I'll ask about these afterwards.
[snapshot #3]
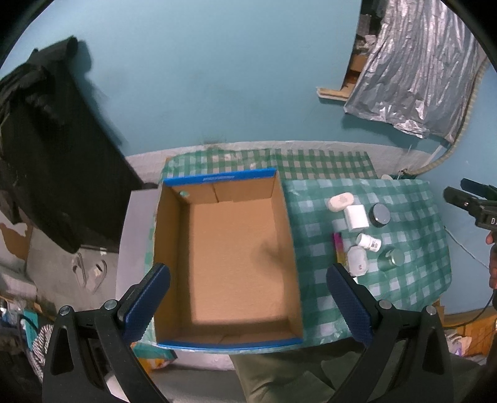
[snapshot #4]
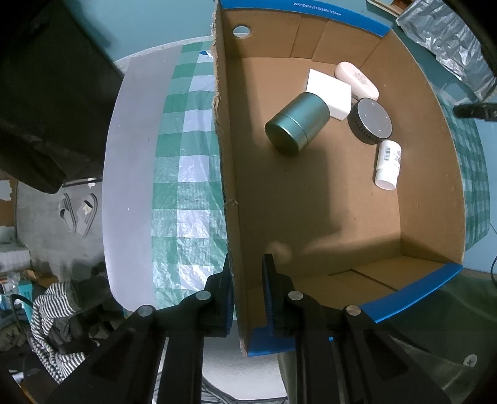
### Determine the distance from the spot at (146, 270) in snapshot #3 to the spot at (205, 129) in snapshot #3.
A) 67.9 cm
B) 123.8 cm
A)

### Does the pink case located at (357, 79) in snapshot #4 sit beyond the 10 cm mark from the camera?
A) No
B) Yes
B)

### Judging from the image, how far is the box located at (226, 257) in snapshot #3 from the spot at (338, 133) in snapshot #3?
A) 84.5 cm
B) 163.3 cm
A)

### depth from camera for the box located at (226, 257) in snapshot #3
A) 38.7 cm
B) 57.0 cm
A)

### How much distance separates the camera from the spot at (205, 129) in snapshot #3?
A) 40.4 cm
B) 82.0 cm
B)

